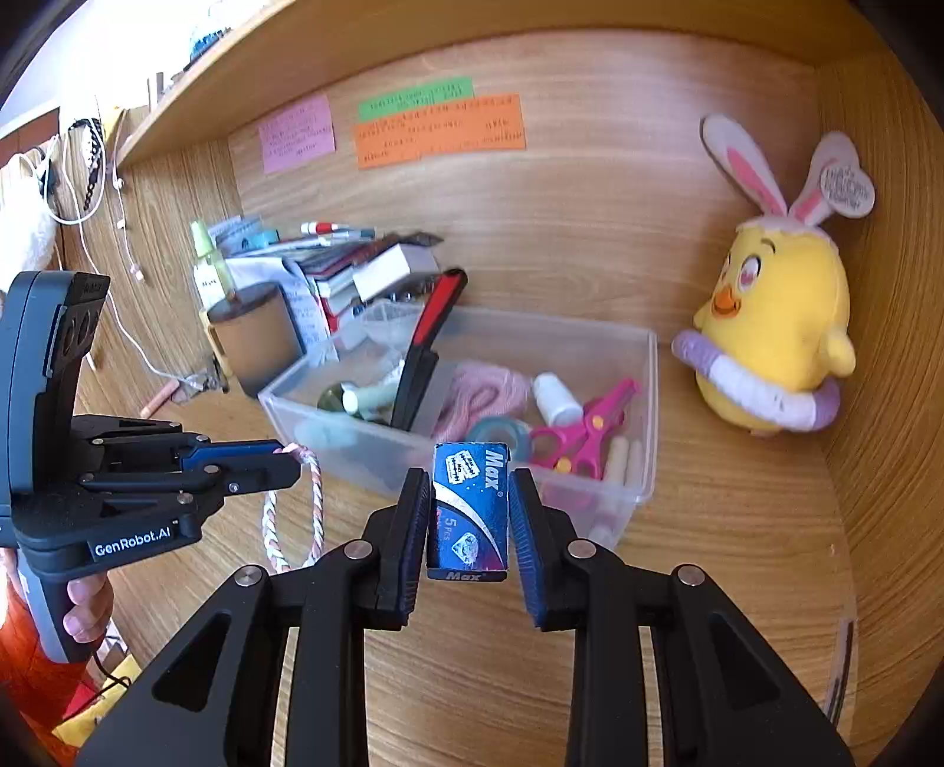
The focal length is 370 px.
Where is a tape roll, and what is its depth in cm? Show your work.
Position in the image: (513, 432)
Edges: (476, 423), (531, 446)
Size in pixels = sqrt((531 - 476)^2 + (446 - 423)^2) = 60 px
Physical size ≈ 3.8 cm
Depth = focal length * physical size / size in pixels = 370 * 3.8 / 60 = 23.4 cm
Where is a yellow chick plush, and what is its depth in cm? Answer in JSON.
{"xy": [768, 342], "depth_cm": 18.4}
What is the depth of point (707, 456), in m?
0.239
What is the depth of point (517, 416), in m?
0.279
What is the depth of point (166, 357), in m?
0.408
